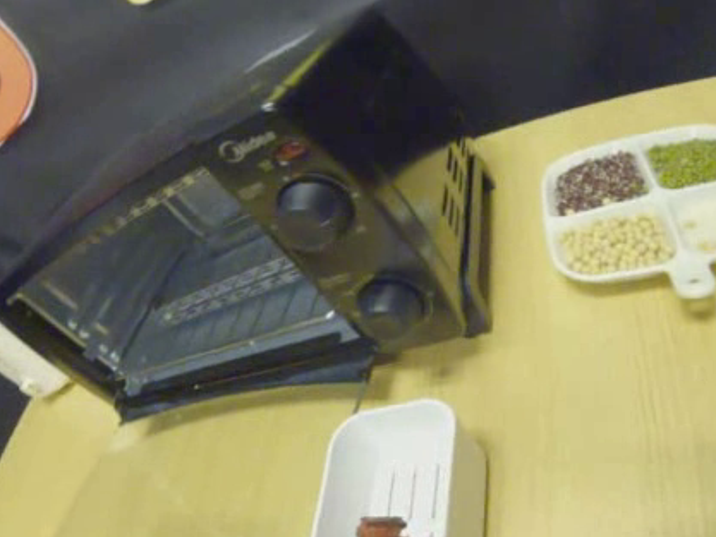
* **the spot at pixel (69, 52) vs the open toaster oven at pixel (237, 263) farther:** the spot at pixel (69, 52)
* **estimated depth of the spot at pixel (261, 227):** 28.2 centimetres
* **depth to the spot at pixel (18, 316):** 39.5 centimetres
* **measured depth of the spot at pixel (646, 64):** 51.8 centimetres
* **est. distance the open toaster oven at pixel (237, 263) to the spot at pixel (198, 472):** 21.3 centimetres
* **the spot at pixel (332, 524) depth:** 23.8 centimetres
